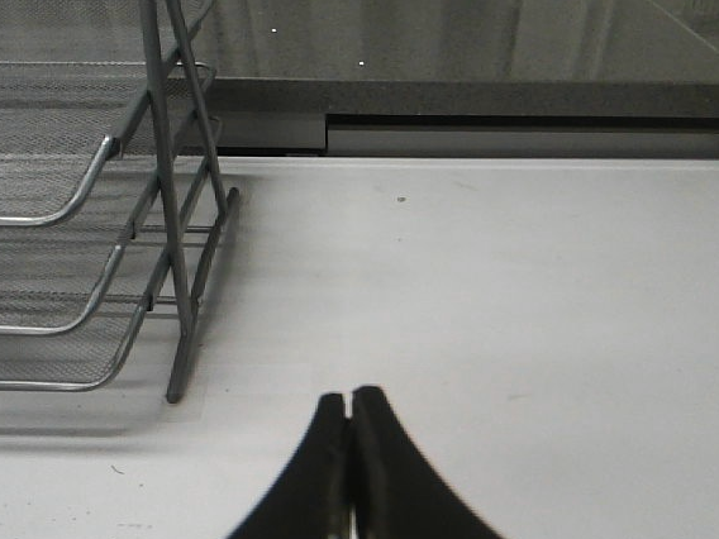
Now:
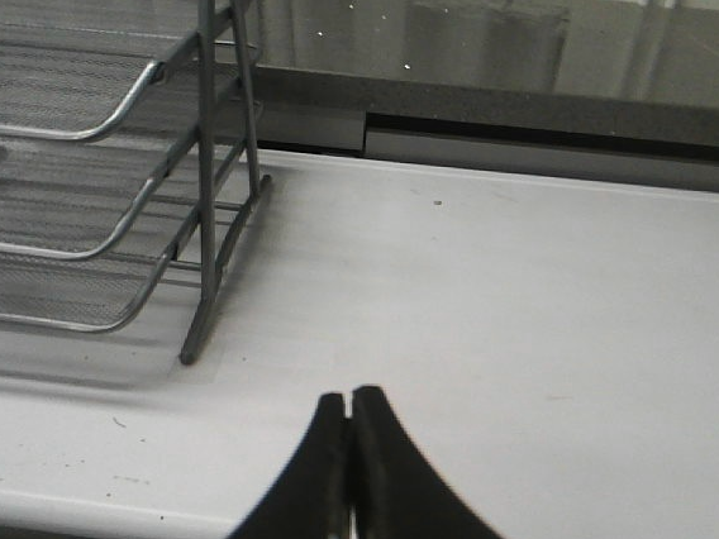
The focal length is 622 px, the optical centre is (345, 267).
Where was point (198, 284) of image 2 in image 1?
[176, 317]
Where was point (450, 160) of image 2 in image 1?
[411, 151]
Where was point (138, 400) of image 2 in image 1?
[132, 444]
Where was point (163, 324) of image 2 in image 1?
[148, 362]
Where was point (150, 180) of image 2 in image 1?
[117, 246]
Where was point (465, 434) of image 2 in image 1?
[437, 445]
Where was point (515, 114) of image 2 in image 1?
[471, 103]
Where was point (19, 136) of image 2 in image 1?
out of view
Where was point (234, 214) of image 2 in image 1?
[206, 237]
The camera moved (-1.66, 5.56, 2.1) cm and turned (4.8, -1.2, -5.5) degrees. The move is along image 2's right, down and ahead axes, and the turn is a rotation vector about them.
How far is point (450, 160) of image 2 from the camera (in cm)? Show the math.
Same point in image 1: (411, 151)
Lens distortion: small
With the camera's turn undone = (411, 151) rotated by (-4.8, 1.2, 5.5) degrees = (432, 211)
Shift in y = 211 - 160 = 51 px
Pixels from centre = 211 - 267 = -56 px
Depth = (focal length * move down - pixels from centre * move ahead) / shift = (622 * 5.56 - (-56) * 2.1) / 51 = (3458.32 - (-117.6)) / 51 = 3575.92 / 51 = 70.1 cm
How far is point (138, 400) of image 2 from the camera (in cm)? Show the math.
Same point in image 1: (132, 444)
Lens distortion: small
With the camera's turn undone = (132, 444) rotated by (-4.8, 1.2, 5.5) degrees = (122, 479)
Shift in y = 479 - 400 = 79 px
Pixels from centre = 479 - 267 = 212 px
Depth = (focal length * move down - pixels from centre * move ahead) / shift = (622 * 5.56 - 212 * 2.1) / 79 = (3458.32 - 445.2) / 79 = 3013.12 / 79 = 38.1 cm
